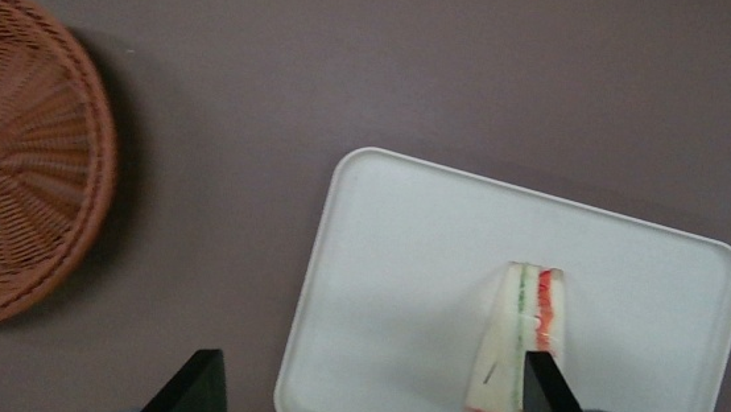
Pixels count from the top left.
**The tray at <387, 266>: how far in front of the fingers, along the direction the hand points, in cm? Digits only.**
29

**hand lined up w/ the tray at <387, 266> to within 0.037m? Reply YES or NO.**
NO

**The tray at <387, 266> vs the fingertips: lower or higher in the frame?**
higher

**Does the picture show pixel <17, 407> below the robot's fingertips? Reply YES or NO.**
YES

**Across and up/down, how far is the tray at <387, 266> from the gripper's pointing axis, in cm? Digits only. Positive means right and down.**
(-1, 6)

